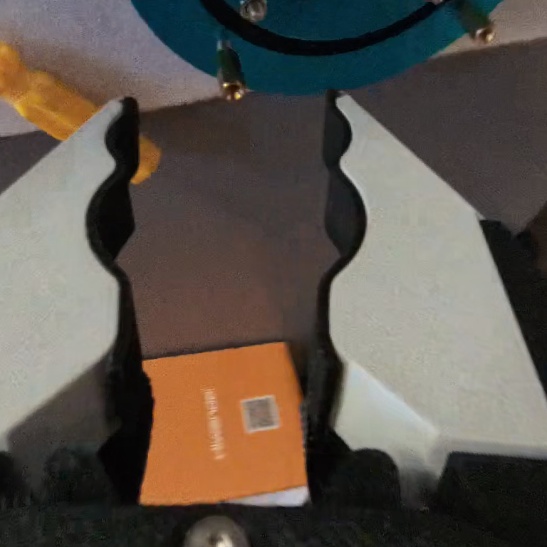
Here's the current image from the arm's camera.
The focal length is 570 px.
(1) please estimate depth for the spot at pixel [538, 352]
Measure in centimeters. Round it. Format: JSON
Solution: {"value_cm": 8}
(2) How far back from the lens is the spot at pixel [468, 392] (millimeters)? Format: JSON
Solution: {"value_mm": 73}
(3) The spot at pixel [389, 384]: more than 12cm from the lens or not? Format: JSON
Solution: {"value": false}
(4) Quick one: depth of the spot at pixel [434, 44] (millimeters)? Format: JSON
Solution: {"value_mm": 169}
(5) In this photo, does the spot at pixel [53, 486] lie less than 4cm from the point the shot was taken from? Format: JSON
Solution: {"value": false}
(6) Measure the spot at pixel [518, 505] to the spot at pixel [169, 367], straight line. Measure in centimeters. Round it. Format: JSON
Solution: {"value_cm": 33}
